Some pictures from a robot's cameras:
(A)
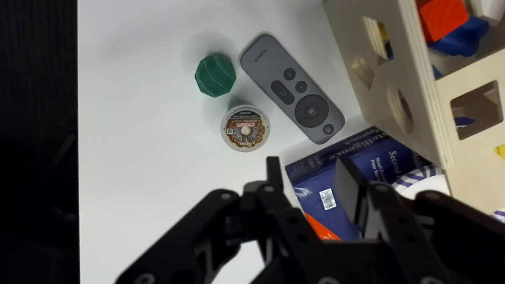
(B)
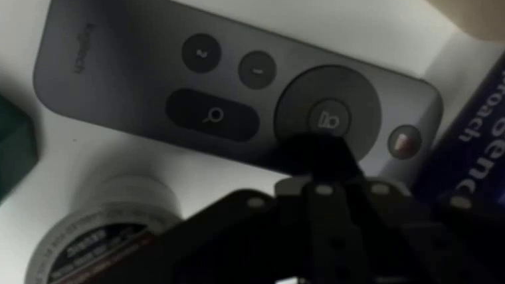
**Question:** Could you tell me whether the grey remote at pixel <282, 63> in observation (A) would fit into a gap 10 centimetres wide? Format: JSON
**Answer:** {"value": true}

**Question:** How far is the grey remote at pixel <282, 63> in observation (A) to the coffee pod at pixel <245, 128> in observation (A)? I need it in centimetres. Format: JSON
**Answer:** {"value_cm": 8.4}

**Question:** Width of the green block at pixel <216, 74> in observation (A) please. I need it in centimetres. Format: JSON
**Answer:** {"value_cm": 3.9}

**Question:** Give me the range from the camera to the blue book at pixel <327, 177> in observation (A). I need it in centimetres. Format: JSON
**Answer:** {"value_cm": 31.8}

